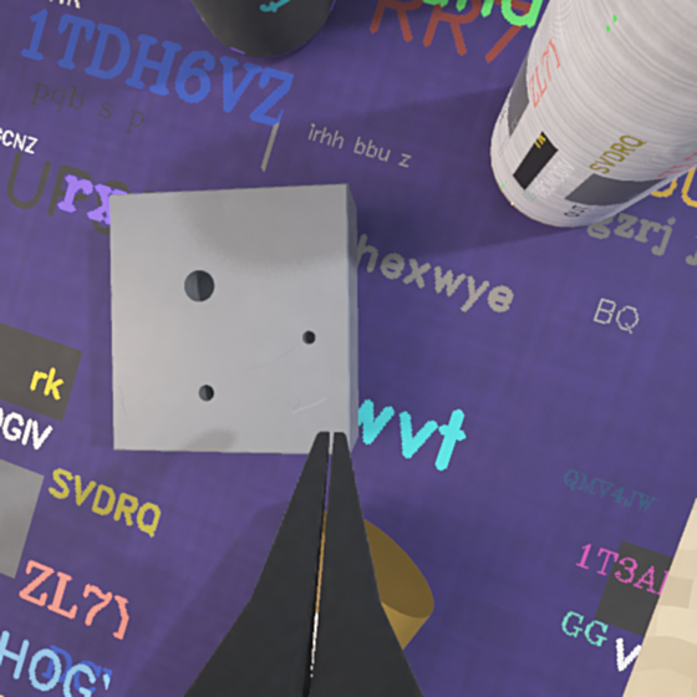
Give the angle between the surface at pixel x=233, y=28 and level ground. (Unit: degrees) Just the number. 90
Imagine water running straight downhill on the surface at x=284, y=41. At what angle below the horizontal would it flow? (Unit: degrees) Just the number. 90
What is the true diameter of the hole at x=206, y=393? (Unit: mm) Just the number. 5
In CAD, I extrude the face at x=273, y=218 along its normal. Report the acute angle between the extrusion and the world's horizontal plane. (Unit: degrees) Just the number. 90
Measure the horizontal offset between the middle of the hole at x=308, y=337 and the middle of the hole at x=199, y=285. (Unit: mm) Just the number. 39
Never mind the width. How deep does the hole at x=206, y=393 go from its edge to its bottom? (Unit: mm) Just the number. 9
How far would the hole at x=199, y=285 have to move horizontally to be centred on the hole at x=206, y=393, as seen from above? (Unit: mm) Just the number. 34
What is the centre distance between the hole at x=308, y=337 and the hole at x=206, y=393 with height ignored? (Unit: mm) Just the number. 38
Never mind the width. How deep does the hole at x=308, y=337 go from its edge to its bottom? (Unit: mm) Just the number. 7
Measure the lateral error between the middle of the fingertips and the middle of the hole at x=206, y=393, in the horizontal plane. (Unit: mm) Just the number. 47
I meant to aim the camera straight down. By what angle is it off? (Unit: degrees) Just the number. 7
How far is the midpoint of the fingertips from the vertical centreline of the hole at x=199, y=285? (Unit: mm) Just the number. 62
